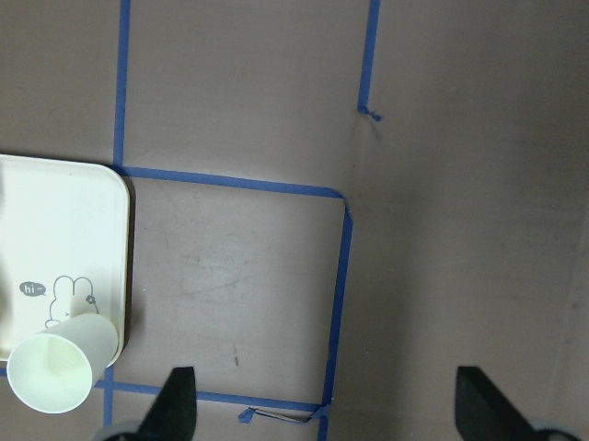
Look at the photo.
Prompt: With pixel x increasing to the right, is the image centre's x minus the white cup's x-coordinate positive or negative?
Options: negative | positive
Response: positive

Prompt: If this photo were printed on thin paper and viewed from the back against a light, which side would the white cup be on, right or left?
Options: right | left
Response: right

Prompt: Is the strip of image to the left of the tray @ (64, 210) narrower than the strip to its right?
Options: yes | no
Response: yes

